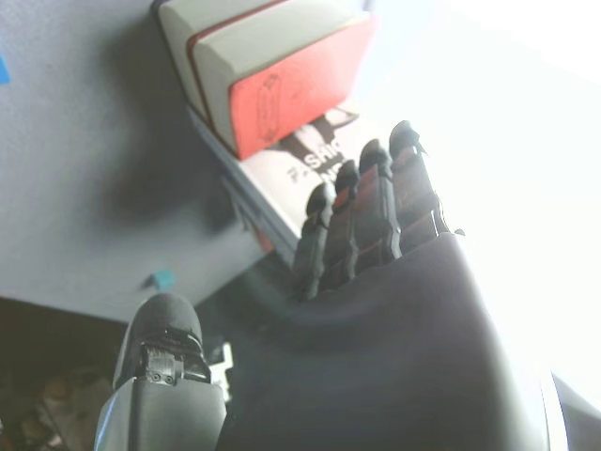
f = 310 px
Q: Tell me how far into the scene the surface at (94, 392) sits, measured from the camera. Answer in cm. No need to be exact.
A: Roughly 123 cm from the viewpoint.
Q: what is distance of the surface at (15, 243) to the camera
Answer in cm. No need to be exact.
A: Around 36 cm.
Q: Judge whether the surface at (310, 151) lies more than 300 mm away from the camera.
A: Yes
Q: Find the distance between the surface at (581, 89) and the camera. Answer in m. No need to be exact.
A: Looks like 0.32 m.
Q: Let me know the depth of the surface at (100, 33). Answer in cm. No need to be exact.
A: Somewhere near 26 cm.
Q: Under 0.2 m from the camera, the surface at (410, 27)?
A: No
